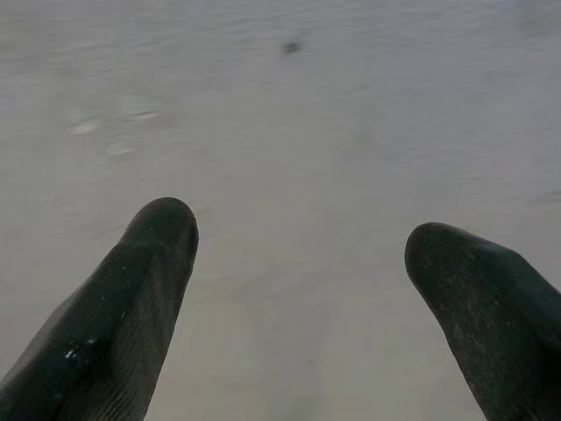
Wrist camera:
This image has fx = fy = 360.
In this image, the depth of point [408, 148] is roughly 10.1 in.
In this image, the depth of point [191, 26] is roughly 8.0 in.
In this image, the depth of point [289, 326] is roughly 15.5 in.
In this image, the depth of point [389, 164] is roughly 10.4 in.
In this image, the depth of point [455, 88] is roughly 9.0 in.
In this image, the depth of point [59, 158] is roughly 10.1 in.
